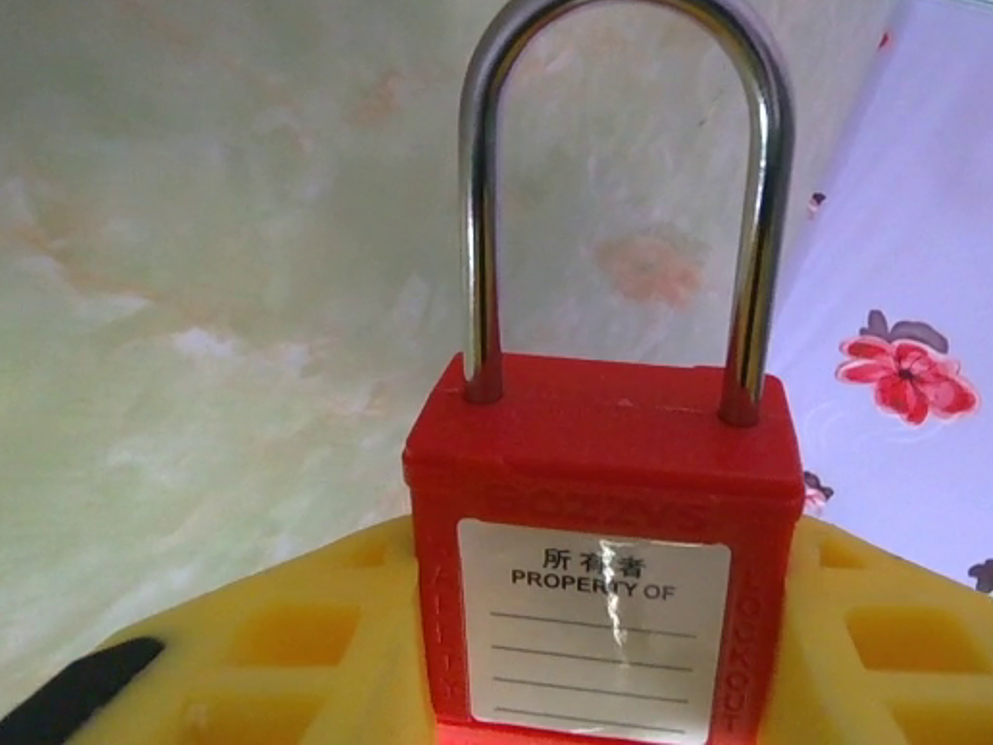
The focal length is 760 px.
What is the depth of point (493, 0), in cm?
17.2
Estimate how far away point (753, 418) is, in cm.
7.8
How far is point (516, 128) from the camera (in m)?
0.202
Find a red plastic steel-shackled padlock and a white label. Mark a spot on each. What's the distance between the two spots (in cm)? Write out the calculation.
Red plastic steel-shackled padlock: pixel (603, 522), depth ≈ 7.3 cm
White label: pixel (591, 630), depth ≈ 7.8 cm
Gap across the image ≈ 1.3 cm
Depth gap = 7.8 - 7.3 = 0.5 cm
Distance = √(gap across the image² + depth gap²) = √(1.3² + 0.5²) = 1.4 cm
